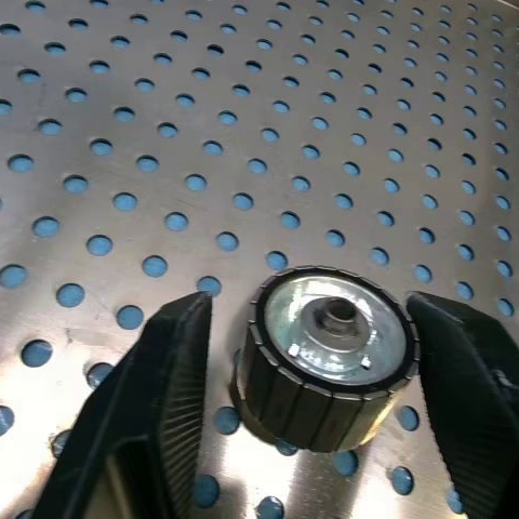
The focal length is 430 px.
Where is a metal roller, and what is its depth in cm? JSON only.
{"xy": [332, 348], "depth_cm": 8.8}
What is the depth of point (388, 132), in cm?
17.9
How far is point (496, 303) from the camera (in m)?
0.15
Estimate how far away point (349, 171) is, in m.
0.17
